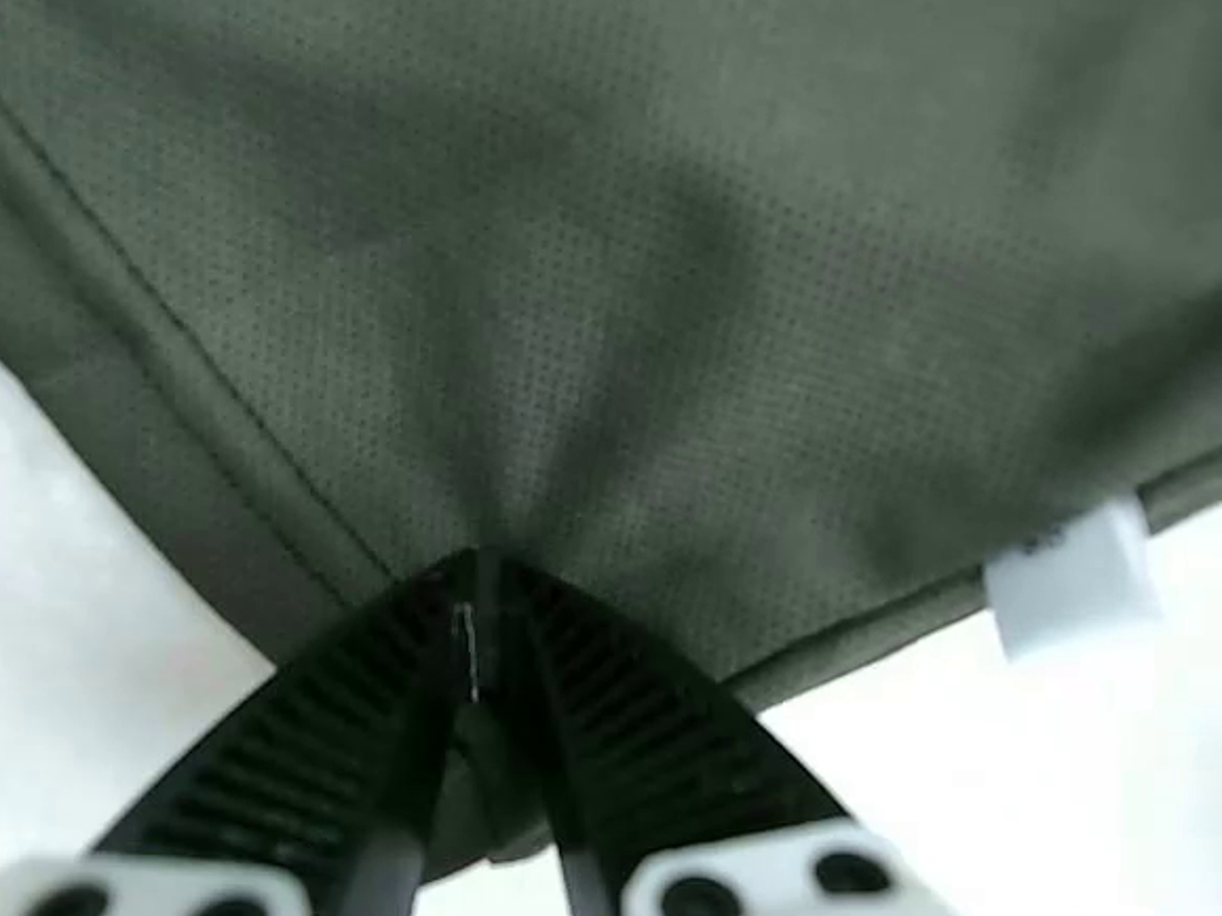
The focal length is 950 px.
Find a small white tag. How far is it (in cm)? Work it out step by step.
Location: (1073, 579)
Opposite edges: (1056, 530), (1090, 632)
Size in the image = sqrt((1090 - 1056)^2 + (632 - 530)^2) = 108 px
Actual size: about 1.3 cm
Distance = focal length * actual size / size in the image = 950 * 1.3 / 108 = 11.4 cm
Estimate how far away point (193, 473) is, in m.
0.12
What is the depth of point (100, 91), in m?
0.11
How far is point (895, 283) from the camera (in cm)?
11.2
